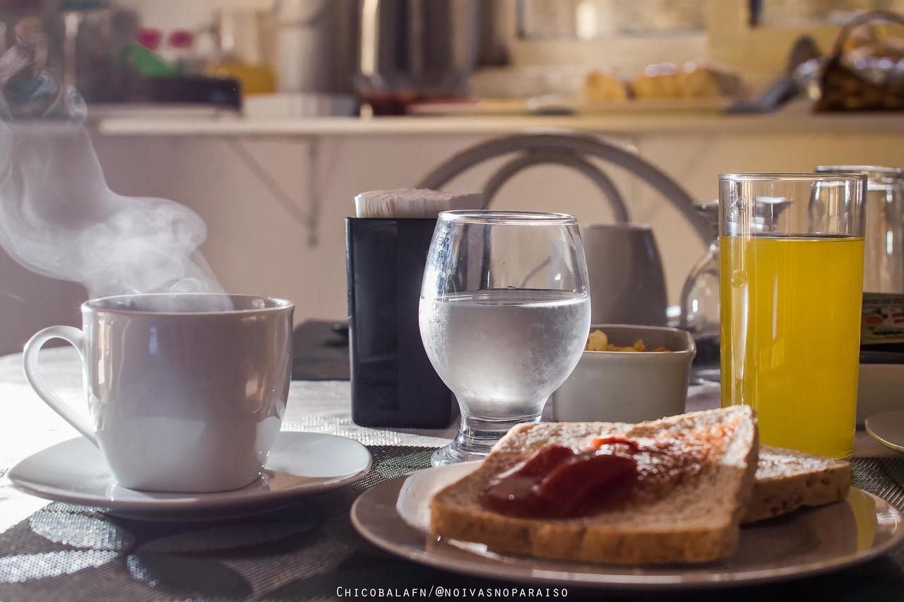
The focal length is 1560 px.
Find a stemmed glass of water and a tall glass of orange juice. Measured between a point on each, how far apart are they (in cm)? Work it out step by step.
Stemmed glass of water: at (503, 317), depth ≈ 71.3 cm
Tall glass of orange juice: at (792, 303), depth ≈ 73.5 cm
Offset across the image ≈ 13.7 cm
Depth offset = 73.5 - 71.3 = 2.2 cm
Straight-line distance = √(offset across the image² + depth offset²) = √(13.7² + 2.2²) = 13.9 cm
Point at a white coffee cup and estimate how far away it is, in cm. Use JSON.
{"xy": [178, 385], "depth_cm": 64.7}
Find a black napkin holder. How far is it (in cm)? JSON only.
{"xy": [390, 327], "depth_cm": 82.3}
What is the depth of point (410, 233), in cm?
81.1
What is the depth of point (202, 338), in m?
0.645
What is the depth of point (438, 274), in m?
0.725
